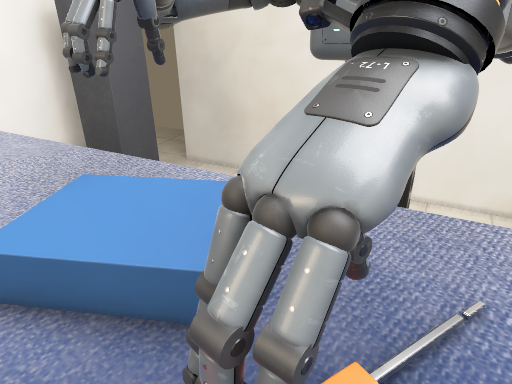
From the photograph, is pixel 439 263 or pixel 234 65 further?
pixel 234 65

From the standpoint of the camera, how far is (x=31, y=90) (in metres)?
1.542

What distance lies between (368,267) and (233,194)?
12.9 cm

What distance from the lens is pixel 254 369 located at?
282 mm

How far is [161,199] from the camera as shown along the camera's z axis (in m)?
0.414

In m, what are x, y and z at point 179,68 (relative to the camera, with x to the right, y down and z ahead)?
(-0.509, -0.822, 2.461)

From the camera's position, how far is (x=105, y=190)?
0.439 m

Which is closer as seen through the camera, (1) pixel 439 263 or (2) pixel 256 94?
(1) pixel 439 263

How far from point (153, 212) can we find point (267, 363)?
28.8 cm

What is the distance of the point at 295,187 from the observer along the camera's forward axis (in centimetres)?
13.3

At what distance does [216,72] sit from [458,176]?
5.008 feet

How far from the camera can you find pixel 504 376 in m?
0.273

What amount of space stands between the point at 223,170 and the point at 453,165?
1.391 meters

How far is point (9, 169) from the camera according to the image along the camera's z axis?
0.673m

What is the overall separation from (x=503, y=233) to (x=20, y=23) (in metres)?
1.741

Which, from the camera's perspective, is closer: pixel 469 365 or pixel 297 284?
pixel 297 284

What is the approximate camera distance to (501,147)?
70.02 inches

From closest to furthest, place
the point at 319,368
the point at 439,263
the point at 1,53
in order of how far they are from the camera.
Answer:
the point at 319,368 < the point at 439,263 < the point at 1,53

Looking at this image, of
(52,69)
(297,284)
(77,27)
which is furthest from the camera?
(52,69)

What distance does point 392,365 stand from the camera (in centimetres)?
26.9

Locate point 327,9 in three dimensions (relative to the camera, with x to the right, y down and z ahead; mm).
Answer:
(44, -114, 230)

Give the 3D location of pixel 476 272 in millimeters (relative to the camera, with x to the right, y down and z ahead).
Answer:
(228, 83, 383)

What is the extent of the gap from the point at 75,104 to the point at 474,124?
1.909m
